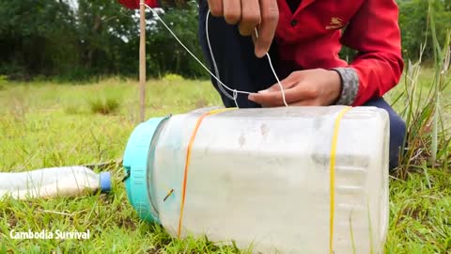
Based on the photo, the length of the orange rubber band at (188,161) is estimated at 0.149 metres.
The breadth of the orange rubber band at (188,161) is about 0.005 metres.
